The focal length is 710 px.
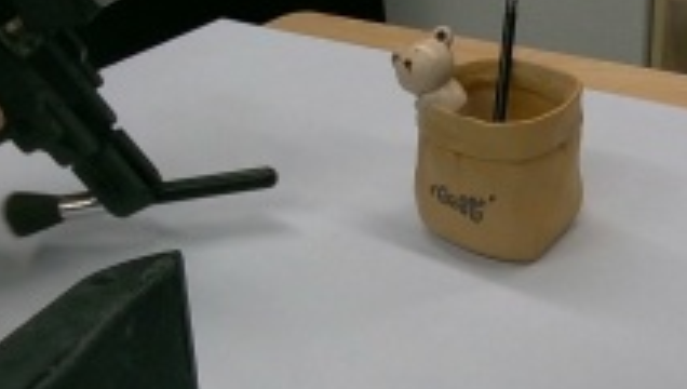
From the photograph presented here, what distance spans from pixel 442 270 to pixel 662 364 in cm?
11.4

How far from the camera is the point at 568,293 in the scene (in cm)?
30.8

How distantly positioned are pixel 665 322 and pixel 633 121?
190 mm

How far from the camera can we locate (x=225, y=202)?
0.434 metres

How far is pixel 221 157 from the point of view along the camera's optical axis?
48.5 cm

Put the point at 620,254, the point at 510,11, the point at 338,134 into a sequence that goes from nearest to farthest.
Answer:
the point at 620,254, the point at 510,11, the point at 338,134

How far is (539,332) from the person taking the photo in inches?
11.42

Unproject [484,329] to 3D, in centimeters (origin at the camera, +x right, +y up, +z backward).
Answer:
(6.2, -5.9, -29.9)

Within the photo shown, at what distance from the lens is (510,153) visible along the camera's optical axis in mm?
300

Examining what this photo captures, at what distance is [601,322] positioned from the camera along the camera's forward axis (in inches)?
11.32

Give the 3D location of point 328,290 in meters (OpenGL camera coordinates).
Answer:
(-0.006, -0.046, -0.343)

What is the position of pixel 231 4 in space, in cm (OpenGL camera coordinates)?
(-22.1, 38.8, -152.1)

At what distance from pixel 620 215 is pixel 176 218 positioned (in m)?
0.250

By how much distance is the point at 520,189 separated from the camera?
1.014 feet

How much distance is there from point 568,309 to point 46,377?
0.266 metres

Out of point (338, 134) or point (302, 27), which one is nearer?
point (338, 134)

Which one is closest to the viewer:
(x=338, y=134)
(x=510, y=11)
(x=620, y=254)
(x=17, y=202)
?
(x=620, y=254)

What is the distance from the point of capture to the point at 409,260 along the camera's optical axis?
0.351 metres

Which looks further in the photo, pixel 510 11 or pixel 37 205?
pixel 37 205

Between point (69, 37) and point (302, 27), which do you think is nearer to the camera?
point (69, 37)

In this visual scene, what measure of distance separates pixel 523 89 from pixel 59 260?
0.266 meters

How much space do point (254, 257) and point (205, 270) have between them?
25 millimetres

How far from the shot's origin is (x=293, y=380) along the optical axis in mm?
295
